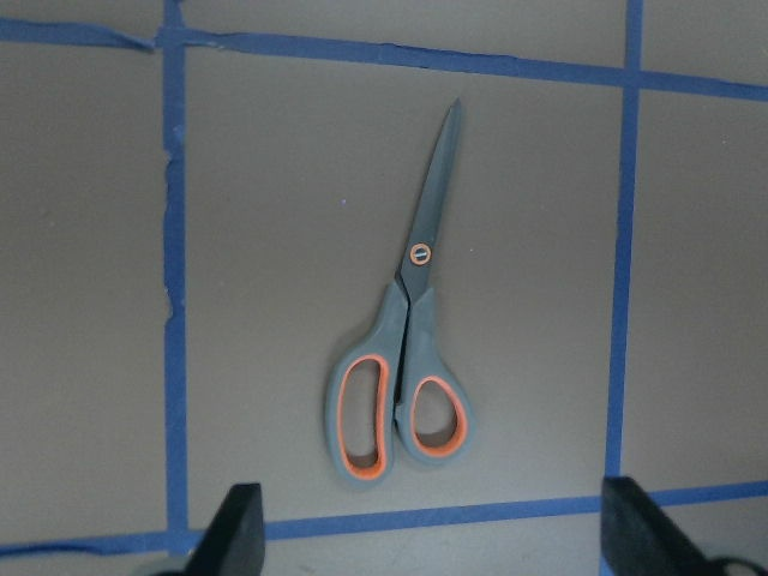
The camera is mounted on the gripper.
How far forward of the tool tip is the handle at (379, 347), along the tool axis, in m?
0.126 m
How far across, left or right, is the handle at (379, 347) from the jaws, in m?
left 0.017 m
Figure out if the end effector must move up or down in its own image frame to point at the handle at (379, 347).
up
